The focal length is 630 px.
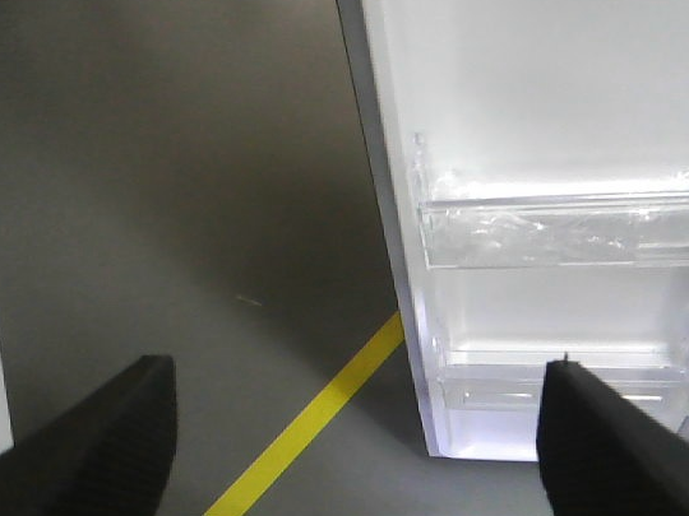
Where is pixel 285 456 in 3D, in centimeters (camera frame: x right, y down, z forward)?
(-10.4, 35.0, 111.7)

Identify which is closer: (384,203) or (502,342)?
(384,203)

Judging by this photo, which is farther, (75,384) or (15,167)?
(15,167)

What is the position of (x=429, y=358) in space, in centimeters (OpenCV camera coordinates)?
(9.7, 11.6, 72.0)

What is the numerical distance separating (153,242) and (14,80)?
104.0cm

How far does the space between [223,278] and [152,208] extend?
0.333 meters

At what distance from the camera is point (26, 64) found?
86.29 inches

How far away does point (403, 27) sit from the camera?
1.278 feet

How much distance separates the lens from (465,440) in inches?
37.12

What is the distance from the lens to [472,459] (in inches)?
41.61

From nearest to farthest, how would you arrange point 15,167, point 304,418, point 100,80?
1. point 304,418
2. point 15,167
3. point 100,80

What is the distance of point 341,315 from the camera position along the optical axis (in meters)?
1.290

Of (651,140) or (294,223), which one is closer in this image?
(651,140)

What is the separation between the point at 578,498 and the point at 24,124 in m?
2.144

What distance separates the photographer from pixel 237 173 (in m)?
1.627

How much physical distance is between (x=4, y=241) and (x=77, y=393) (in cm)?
55.7

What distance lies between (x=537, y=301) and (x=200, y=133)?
4.364 ft

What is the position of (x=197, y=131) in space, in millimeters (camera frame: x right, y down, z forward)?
(-412, -354, 1771)

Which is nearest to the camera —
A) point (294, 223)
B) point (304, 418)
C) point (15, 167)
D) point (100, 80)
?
point (304, 418)

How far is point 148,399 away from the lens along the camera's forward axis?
103 millimetres

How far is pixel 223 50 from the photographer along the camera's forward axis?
6.682 feet

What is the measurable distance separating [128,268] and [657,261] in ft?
4.111

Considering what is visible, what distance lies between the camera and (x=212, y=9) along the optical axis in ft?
7.323
